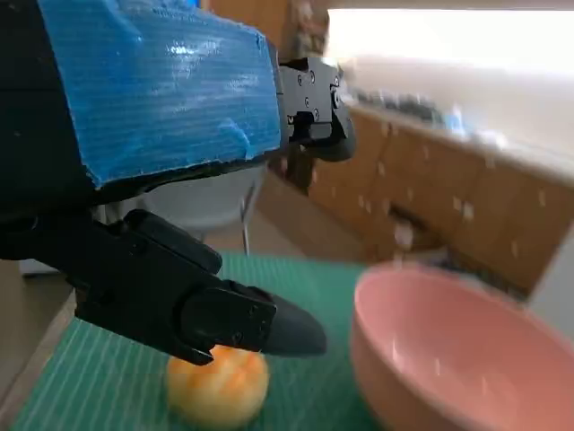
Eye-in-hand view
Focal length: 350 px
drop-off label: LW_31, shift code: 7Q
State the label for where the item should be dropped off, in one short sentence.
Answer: The drop-off label is LW_31.
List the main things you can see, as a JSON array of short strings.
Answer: ["black robot gripper", "blue tape", "pink bowl", "round yellow-orange item", "green striped surface", "wooden cabinets", "countertop"]
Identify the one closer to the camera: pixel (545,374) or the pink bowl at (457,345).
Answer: pixel (545,374)
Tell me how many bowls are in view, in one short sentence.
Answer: There is one bowl in view.
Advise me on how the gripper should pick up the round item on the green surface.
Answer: Close the fingers gently around its sides and lift slowly, so it isn't squashed.
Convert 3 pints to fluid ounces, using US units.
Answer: 48 US fluid ounces
